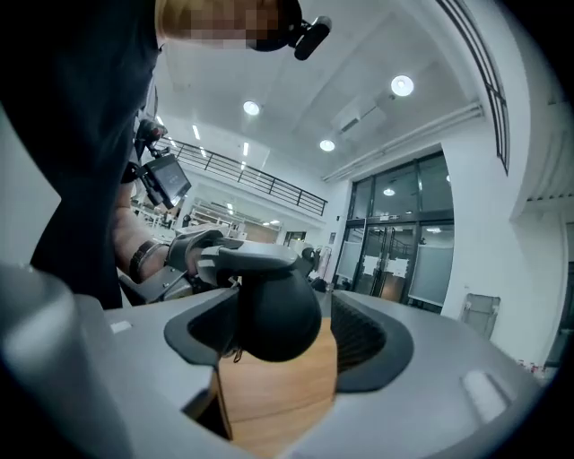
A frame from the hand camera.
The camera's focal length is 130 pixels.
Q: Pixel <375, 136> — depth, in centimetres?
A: Roughly 298.7 cm
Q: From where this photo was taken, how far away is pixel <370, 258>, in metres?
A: Roughly 3.224 m
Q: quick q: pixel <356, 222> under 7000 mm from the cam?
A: Yes
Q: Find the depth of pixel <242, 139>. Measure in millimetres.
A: Roughly 4093 mm
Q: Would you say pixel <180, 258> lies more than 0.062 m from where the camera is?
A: Yes
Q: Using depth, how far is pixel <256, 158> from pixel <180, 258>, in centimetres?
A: Roughly 532.9 cm
